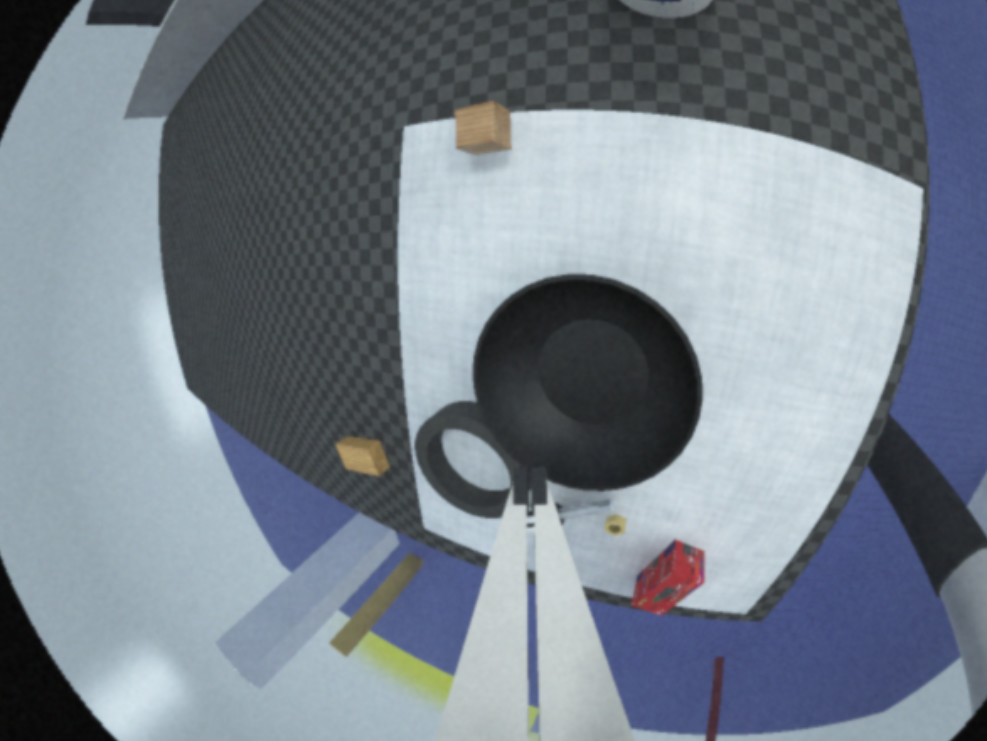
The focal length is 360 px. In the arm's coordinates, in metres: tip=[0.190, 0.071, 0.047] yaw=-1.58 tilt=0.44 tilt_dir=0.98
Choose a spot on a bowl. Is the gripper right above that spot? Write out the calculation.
Bowl: at (588, 381)
Going straight down, the gripper lands at: (584, 381)
Error right in the picture: about 0.003 m
Error up in the picture: about 0.000 m
Picture right, in the arm's axes = (cos(yaw), sin(yaw)) = (cos(-1.58), sin(-1.58)) = (-0.009, -1.000)
Picture up, in the arm's axes = (-sin(yaw), cos(yaw)) = (1.000, -0.009)
Move = error right * picture right + error up * picture up = 0.003 * (-0.009, -1.000) + 0.000 * (1.000, -0.009) = (0.000, -0.003) m
Goal = tip + move = (0.190, 0.071) + (0.000, -0.003) = (0.190, 0.068) m
Length of the move = sqrt(0.000^2 + (-0.003)^2) = 0.003 m
Lined up (within 0.02 m)? 0.003 < 0.02, so yes
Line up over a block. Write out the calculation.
Block: at (482, 128)
Going straight down, the gripper lands at: (584, 381)
Error right in the picture: about -0.057 m
Error up in the picture: about 0.156 m
Picture right, in the arm's axes = (cos(yaw), sin(yaw)) = (cos(-1.58), sin(-1.58)) = (-0.009, -1.000)
Picture up, in the arm's axes = (-sin(yaw), cos(yaw)) = (1.000, -0.009)
Move = error right * picture right + error up * picture up = -0.057 * (-0.009, -1.000) + 0.156 * (1.000, -0.009) = (0.157, 0.056) m
Goal = tip + move = (0.190, 0.071) + (0.157, 0.056) = (0.347, 0.127) m
Length of the move = sqrt(0.157^2 + 0.056^2) = 0.167 m
Lined up before the move (within 0.02 m)? 0.167 >= 0.02, so no
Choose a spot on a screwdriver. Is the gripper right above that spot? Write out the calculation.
Screwdriver: at (575, 511)
Going straight down, the gripper lands at: (584, 381)
Error right in the picture: about 0.003 m
Error up in the picture: about -0.105 m
Picture right, in the arm's axes = (cos(yaw), sin(yaw)) = (cos(-1.58), sin(-1.58)) = (-0.009, -1.000)
Picture up, in the arm's axes = (-sin(yaw), cos(yaw)) = (1.000, -0.009)
Move = error right * picture right + error up * picture up = 0.003 * (-0.009, -1.000) + (-0.105) * (1.000, -0.009) = (-0.105, -0.002) m
Goal = tip + move = (0.190, 0.071) + (-0.105, -0.002) = (0.085, 0.069) m
Length of the move = sqrt((-0.105)^2 + (-0.002)^2) = 0.105 m
Lined up (within 0.02 m)? 0.105 >= 0.02, so no
